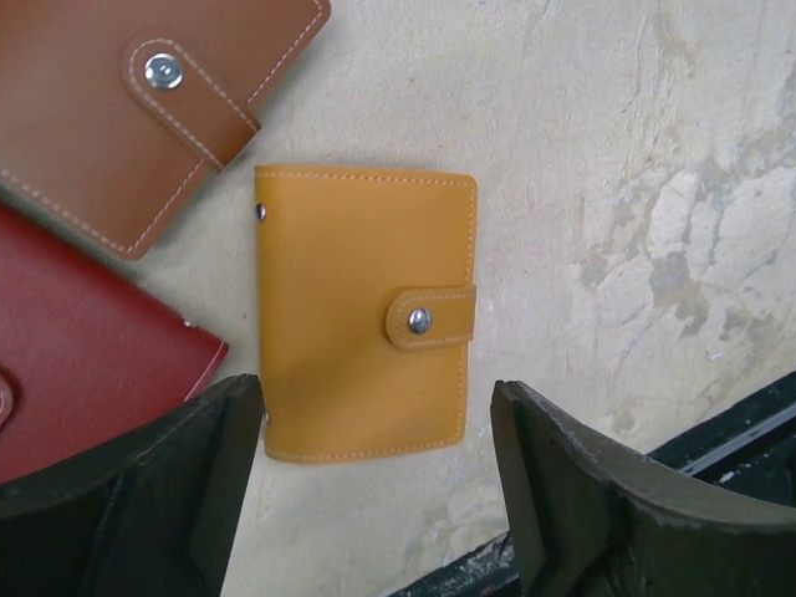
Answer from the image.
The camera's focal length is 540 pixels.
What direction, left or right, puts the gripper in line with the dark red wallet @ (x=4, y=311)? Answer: left
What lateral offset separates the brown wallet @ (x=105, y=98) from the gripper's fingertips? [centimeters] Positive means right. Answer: -7.8
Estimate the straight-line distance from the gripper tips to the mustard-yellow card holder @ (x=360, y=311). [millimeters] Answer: 45
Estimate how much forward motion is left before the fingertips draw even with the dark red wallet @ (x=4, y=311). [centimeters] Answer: 1.9
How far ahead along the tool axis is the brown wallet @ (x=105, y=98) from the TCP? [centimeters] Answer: 6.4
